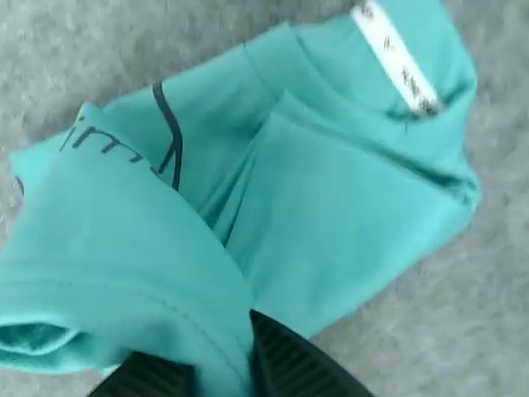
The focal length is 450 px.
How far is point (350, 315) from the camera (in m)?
0.220
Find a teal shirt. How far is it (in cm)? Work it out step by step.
Pixel: (340, 199)
Edge pixels: (111, 103), (364, 300)
Span in the image = sqrt((364 - 111)^2 + (300 - 103)^2) = 321 px
Real span: about 14.1 cm
Distance from the camera = focal length * real span / span in the image = 450 * 14.1 / 321 = 19.8 cm
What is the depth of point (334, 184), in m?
0.191
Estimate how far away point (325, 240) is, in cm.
19.4
